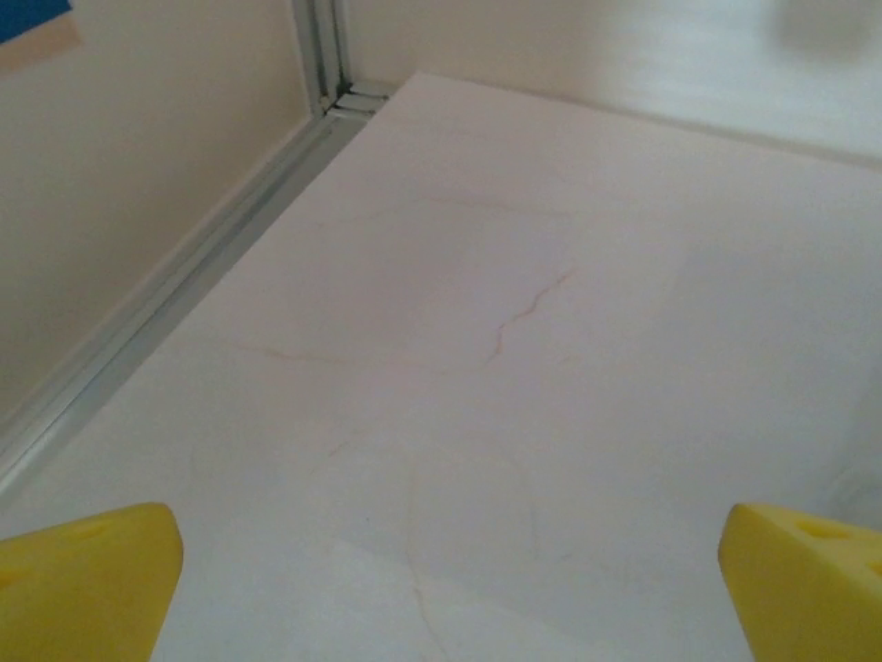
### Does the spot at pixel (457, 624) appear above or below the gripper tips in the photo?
Below.

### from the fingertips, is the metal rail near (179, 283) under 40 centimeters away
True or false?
True.

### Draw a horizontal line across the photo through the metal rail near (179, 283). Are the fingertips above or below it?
Below.

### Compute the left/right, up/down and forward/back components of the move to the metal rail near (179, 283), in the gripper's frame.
18.0 centimeters to the left / 5.7 centimeters down / 27.1 centimeters forward.

